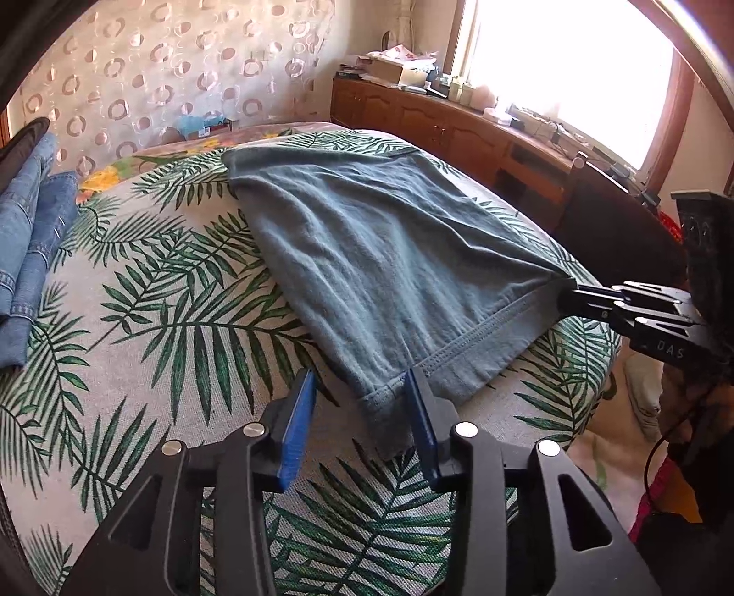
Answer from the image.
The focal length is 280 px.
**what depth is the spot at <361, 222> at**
roughly 19.2 centimetres

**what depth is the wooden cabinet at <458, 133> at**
roughly 110.6 centimetres

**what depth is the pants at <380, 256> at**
roughly 17.1 centimetres

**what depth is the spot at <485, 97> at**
roughly 107.9 centimetres

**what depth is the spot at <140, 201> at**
roughly 20.9 centimetres

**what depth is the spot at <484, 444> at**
roughly 6.7 centimetres

